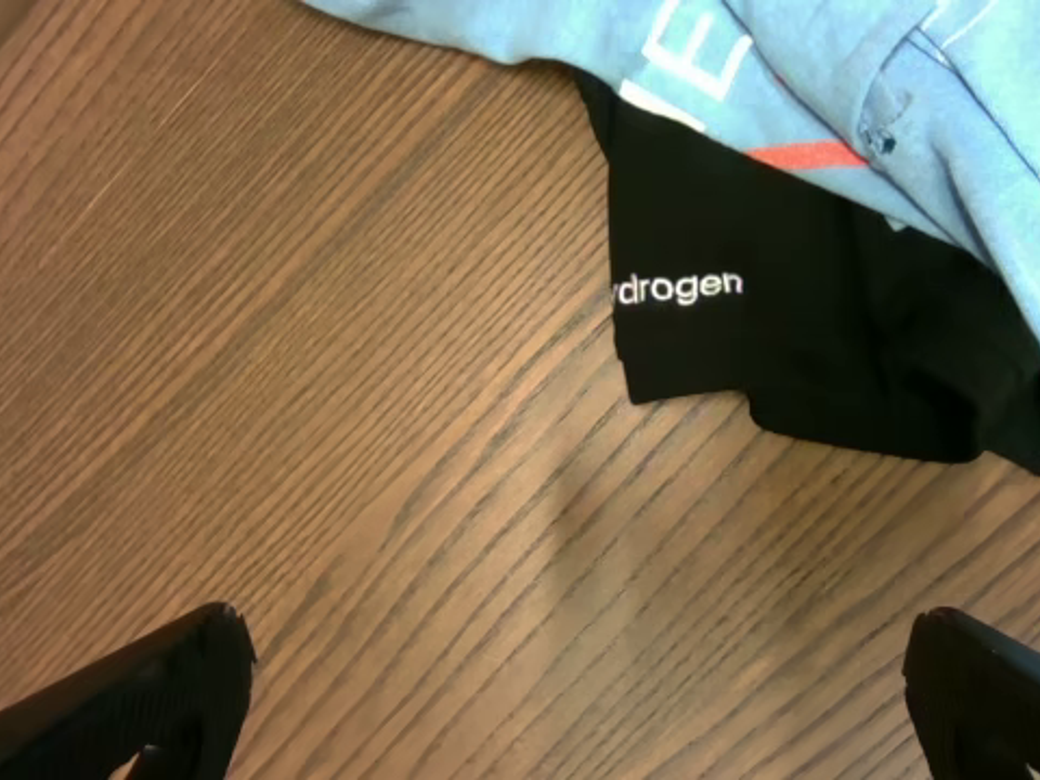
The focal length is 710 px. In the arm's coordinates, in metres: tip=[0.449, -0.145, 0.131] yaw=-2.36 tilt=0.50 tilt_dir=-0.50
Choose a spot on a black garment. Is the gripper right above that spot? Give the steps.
Black garment: at (854, 323)
Spot straight below the gripper: (642, 513)
Gap right in the picture ≈ 0.065 m
Gap up in the picture ≈ 0.060 m
Picture right, in the arm's axes = (cos(yaw), sin(yaw)) = (cos(-2.36), sin(-2.36)) = (-0.710, -0.704)
Picture up, in the arm's axes = (-sin(yaw), cos(yaw)) = (0.704, -0.710)
Move = gap right × picture right + gap up × picture up = 0.065 × (-0.710, -0.704) + 0.060 × (0.704, -0.710) = (-0.004, -0.088) m
Goal = tip + move = (0.449, -0.145) + (-0.004, -0.088) = (0.445, -0.233) m
Distance to move = √((-0.004)² + (-0.088)²) = 0.088 m
Lined up (within 0.02 m)? 0.088 ≥ 0.02, so no
